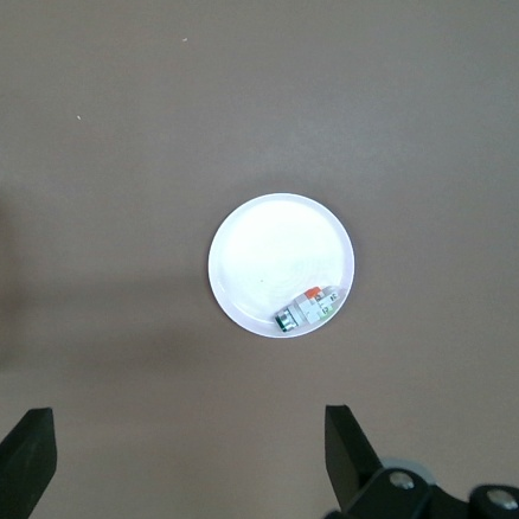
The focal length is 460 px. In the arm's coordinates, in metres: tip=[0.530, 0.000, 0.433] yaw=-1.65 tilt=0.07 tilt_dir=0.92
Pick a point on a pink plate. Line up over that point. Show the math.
Pink plate: pixel (271, 252)
Where the gripper would land: (228, 267)
Error right in the picture ≈ 0.057 m
Error up in the picture ≈ 0.019 m
Picture right, in the arm's axes = (cos(yaw), sin(yaw)) = (cos(-1.65), sin(-1.65)) = (-0.079, -0.997)
Picture up, in the arm's axes = (-sin(yaw), cos(yaw)) = (0.997, -0.079)
Move = error right × picture right + error up × picture up = 0.057 × (-0.079, -0.997) + 0.019 × (0.997, -0.079) = (0.014, -0.058) m
Target = tip + move = (0.530, 0.000) + (0.014, -0.058) = (0.544, -0.058) m
Length of the move = √(0.014² + (-0.058)²) = 0.060 m
Lined up already (within 0.02 m)? 0.060 ≥ 0.02, so no
